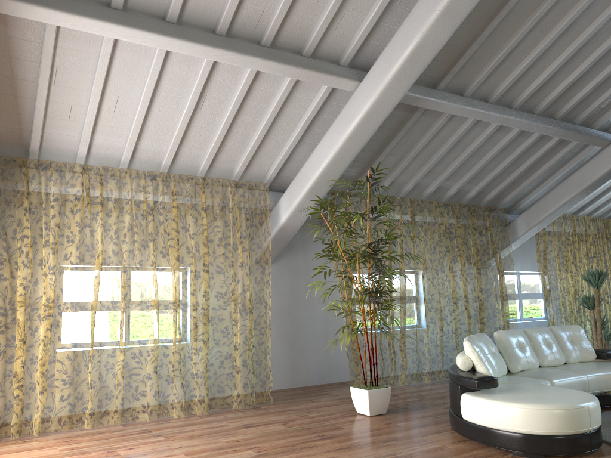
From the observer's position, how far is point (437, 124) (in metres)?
6.38

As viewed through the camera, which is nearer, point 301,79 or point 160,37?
point 160,37

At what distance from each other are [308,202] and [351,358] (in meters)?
5.08

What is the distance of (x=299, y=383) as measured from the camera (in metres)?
7.20

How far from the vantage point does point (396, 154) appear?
6.78 meters

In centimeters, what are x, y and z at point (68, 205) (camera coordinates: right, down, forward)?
(-560, -56, 1253)

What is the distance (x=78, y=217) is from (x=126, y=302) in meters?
3.13

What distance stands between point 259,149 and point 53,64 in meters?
2.30

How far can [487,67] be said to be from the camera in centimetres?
576

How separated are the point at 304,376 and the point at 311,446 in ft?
10.0

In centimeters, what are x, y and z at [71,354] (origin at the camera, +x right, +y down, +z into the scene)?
(-515, 277, 1167)

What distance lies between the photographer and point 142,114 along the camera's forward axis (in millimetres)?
5051

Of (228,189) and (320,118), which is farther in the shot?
(228,189)

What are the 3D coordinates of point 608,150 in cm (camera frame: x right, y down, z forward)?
(424, -110, 740)

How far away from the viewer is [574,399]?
3889mm

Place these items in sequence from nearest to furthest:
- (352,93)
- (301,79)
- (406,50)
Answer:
1. (406,50)
2. (301,79)
3. (352,93)

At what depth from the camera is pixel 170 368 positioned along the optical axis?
37.1 ft

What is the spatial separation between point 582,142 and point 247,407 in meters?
7.37

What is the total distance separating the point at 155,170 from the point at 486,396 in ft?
13.2

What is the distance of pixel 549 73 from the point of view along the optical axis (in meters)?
6.09

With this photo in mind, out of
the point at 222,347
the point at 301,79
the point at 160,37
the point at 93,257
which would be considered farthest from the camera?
the point at 93,257

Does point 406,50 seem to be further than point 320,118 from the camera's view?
No

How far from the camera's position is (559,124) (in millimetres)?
6861
